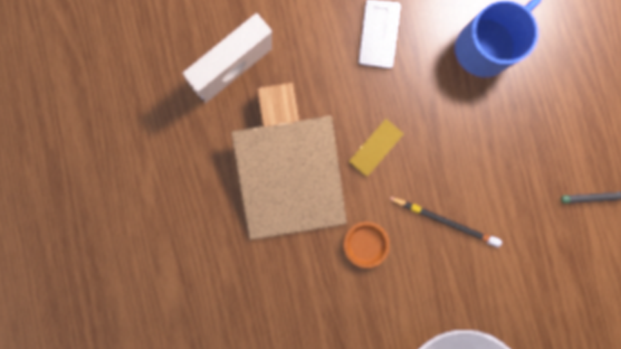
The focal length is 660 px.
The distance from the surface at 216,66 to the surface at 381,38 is 22 cm.
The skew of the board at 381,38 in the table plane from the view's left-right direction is 83°.
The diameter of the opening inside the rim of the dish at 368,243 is 5 cm.
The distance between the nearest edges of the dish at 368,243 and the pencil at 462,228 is 4 cm.
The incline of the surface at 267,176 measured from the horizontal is 16°.
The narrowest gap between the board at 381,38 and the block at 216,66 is 11 cm.
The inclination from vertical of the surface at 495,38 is 90°.
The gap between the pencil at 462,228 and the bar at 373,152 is 4 cm.
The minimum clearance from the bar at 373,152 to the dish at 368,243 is 6 cm.
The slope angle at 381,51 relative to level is 0°.
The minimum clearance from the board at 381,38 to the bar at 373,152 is 7 cm.
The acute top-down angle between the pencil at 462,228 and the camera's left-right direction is 23°.
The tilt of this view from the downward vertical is 4°.
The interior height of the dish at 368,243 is 1 cm.
